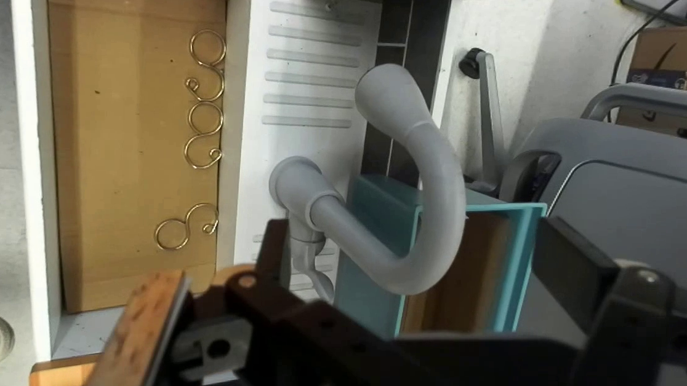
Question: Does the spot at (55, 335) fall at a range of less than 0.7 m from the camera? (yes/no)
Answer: yes

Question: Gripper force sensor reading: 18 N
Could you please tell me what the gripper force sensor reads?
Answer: 18 N

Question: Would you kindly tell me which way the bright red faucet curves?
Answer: The faucet is gray, not red.

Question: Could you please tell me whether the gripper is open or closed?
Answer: The gripper is open.

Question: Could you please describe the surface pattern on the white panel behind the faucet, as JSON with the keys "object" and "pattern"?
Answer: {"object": "white panel", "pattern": "parallel raised ridges"}

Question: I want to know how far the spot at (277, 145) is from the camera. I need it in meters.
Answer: 0.401

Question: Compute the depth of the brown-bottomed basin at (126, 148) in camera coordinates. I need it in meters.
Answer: 0.460

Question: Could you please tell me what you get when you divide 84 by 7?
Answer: 84 divided by 7 is 12.

